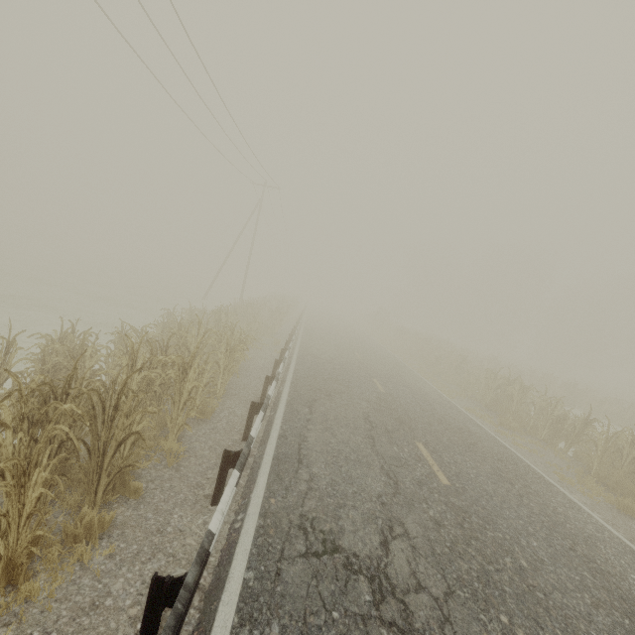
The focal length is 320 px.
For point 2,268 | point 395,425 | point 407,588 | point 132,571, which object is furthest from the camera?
point 2,268

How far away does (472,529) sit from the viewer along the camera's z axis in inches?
204

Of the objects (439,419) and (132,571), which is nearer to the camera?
(132,571)

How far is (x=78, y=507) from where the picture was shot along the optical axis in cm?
407

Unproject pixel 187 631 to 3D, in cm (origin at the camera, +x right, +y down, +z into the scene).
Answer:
(-123, 295, 299)

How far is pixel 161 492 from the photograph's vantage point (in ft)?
15.3

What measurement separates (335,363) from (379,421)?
249 inches

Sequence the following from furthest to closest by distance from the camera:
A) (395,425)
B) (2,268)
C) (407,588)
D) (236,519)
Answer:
(2,268) > (395,425) > (236,519) > (407,588)

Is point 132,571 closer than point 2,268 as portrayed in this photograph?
Yes

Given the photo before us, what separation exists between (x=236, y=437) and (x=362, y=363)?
10867mm

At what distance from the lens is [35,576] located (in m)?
3.15

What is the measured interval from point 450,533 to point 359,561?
1824 millimetres

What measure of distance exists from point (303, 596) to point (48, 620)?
235 cm

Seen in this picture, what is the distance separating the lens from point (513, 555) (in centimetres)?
482

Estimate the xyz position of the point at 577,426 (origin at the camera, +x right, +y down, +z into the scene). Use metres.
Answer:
(9.32, 3.89, 11.36)

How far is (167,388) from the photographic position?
254 inches

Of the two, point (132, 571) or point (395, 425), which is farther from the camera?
point (395, 425)

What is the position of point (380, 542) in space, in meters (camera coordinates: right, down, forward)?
(0.88, 3.14, 4.44)

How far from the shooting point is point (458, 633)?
3385 millimetres

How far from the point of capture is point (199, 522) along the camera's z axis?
4293 millimetres
